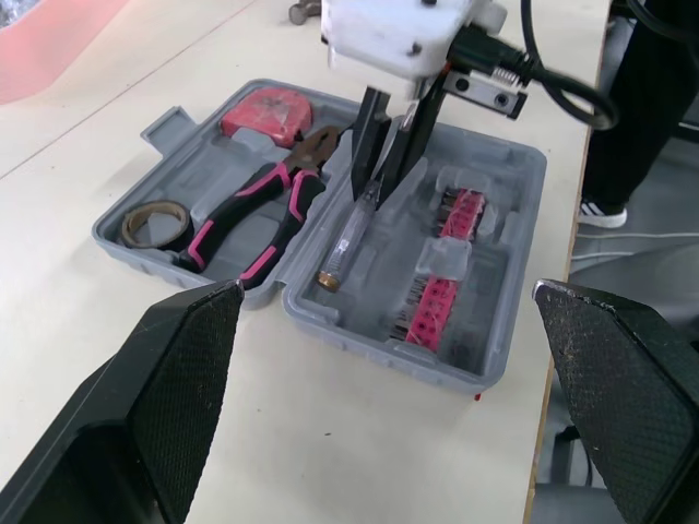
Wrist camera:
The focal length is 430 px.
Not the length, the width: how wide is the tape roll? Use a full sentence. To fit around the tape roll, the fingers should spread 4.3cm.
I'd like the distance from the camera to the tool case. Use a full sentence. The tool case appears at a camera distance of 30.3cm.
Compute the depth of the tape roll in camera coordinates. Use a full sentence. The distance from the camera to the tape roll is 27.0cm.
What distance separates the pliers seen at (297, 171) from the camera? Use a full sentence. The pliers seen at (297, 171) appears at a camera distance of 30.0cm.
